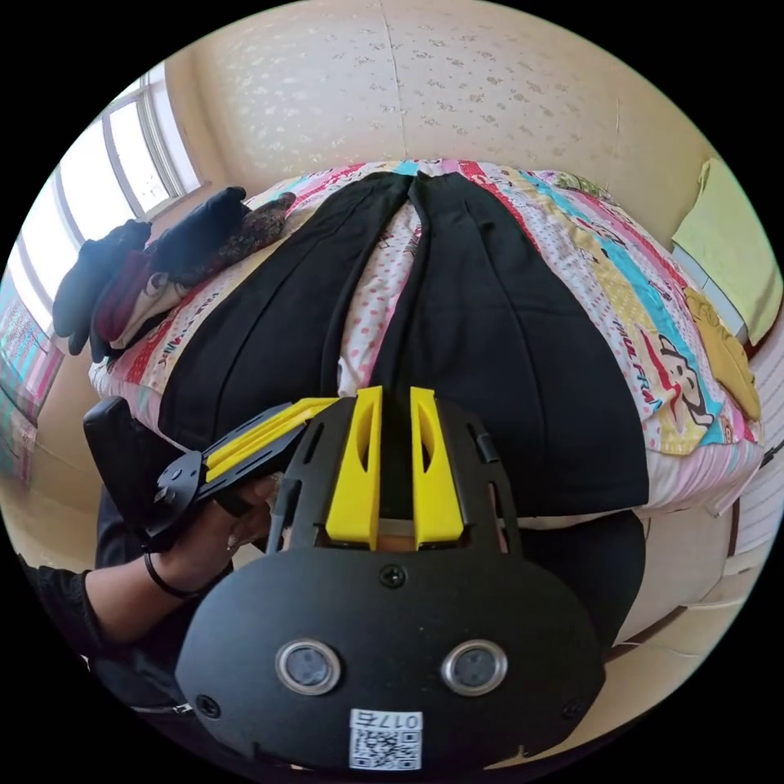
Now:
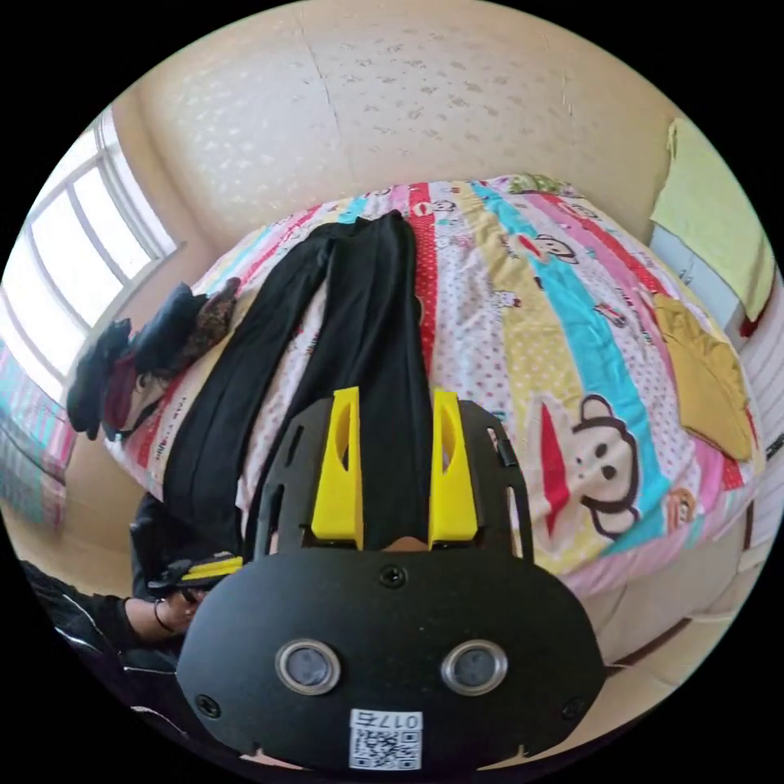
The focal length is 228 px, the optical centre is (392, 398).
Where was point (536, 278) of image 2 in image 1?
[603, 250]
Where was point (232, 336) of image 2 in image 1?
[286, 239]
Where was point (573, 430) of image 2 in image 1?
[663, 354]
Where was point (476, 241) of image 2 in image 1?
[546, 210]
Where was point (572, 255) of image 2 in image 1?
[622, 243]
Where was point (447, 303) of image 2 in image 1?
[545, 243]
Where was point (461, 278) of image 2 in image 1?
[549, 229]
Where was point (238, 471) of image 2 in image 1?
[331, 347]
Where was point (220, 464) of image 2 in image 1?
[291, 342]
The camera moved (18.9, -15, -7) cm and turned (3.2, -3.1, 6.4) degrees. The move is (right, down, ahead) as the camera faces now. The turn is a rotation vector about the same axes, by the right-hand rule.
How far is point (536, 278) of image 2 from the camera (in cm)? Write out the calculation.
Match in image 1: (603, 250)
Lens distortion: too large to triangulate
Depth ≈ 41.9 cm
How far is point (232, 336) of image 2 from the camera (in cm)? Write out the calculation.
Match in image 1: (286, 239)
Lens distortion: too large to triangulate
Depth ≈ 51.9 cm
